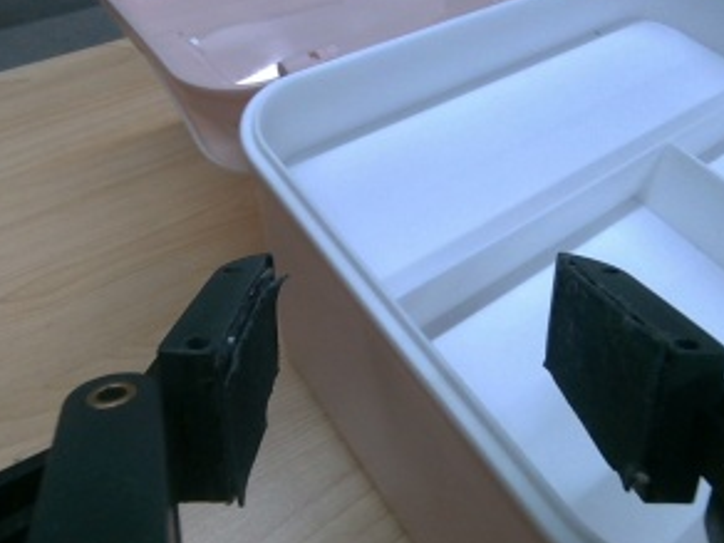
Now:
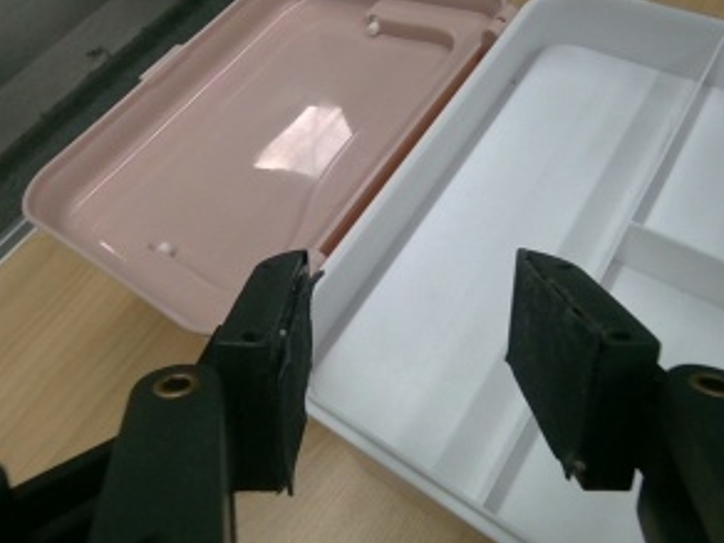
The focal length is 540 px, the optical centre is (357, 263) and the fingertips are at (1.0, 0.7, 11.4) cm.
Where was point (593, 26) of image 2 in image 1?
[699, 9]
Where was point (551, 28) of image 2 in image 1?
out of view
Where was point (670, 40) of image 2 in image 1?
out of view
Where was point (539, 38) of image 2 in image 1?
[639, 4]
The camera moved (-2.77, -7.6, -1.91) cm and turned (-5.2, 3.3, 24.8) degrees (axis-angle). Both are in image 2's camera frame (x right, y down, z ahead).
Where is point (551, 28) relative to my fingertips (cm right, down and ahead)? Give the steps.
In image 1: out of view, so can't triangulate
Depth ≈ 24.8 cm
Right of the camera = (x − centre x) × depth ÷ focal length = (551 − 357) × 24.8 ÷ 540 = 8.9 cm
Down from the camera = (y − centre y) × depth ÷ focal length = (28 − 263) × 24.8 ÷ 540 = -10.8 cm
Offset = (right, down, depth) − fingertips = (8.9, -10.8, 24.8) − (1.0, 0.7, 11.4) = (7.9, -11.5, 13.4) cm
Would closing now pinch that exact spot? no
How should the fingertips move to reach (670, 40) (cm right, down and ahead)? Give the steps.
In image 1: out of view, so can't triangulate
Depth ≈ 23.1 cm
Right of the camera = (x − centre x) × depth ÷ focal length = (670 − 357) × 23.1 ÷ 540 = 13.4 cm
Down from the camera = (y − centre y) × depth ÷ focal length = (40 − 263) × 23.1 ÷ 540 = -9.5 cm
Offset = (right, down, depth) − fingertips = (13.4, -9.5, 23.1) − (1.0, 0.7, 11.4) = (12.4, -10.2, 11.7) cm
Would closing now pinch that exact spot? no
